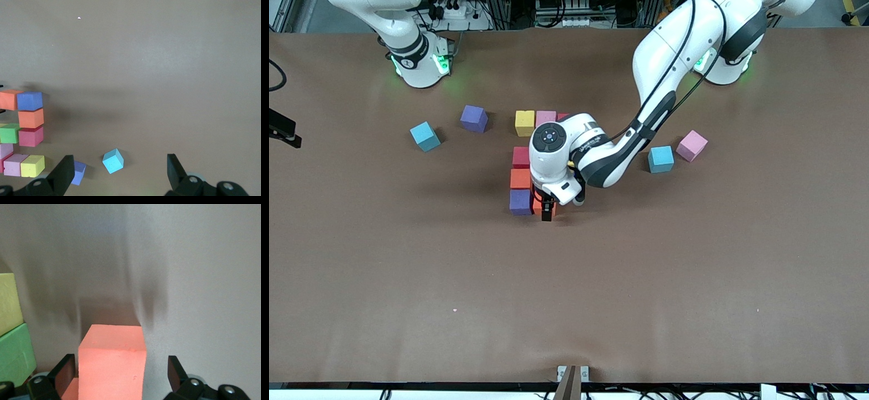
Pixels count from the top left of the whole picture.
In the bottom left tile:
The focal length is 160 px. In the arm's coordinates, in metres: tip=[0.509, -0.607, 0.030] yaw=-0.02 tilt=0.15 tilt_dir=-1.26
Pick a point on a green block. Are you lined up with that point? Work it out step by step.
Green block: at (14, 351)
Where the gripper would land: (122, 363)
Gap right in the picture ≈ -0.114 m
Gap up in the picture ≈ 0.013 m
Picture right, in the arm's axes = (cos(yaw), sin(yaw)) = (cos(-0.02), sin(-0.02)) = (1.000, -0.020)
Picture up, in the arm's axes = (-sin(yaw), cos(yaw)) = (0.020, 1.000)
Move = gap right × picture right + gap up × picture up = -0.114 × (1.000, -0.020) + 0.013 × (0.020, 1.000) = (-0.114, 0.015) m
New position = tip + move = (0.509, -0.607) + (-0.114, 0.015) = (0.395, -0.592) m
Length of the move = √((-0.114)² + 0.015²) = 0.115 m
Lined up (within 0.02 m)? 0.115 ≥ 0.02, so no
